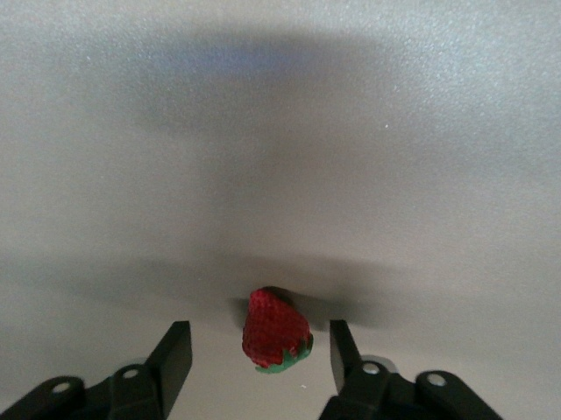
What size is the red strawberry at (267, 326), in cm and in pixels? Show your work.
Real size ~ 3.5 cm
Endpoints: (249, 301), (295, 363)
Size in the image = sqrt((295 - 249)**2 + (363 - 301)**2) = 77 px
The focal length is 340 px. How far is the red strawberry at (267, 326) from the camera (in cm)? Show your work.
Distance = focal length * real size / size in the image = 340 * 3.5 / 77 = 15.5 cm
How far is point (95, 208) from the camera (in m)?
0.160
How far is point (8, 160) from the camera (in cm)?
15.7
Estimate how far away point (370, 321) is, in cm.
16.0
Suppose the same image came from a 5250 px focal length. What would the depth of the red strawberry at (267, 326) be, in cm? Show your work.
Distance = focal length * real size / size in the image = 5250 * 3.5 / 77 = 238.6 cm
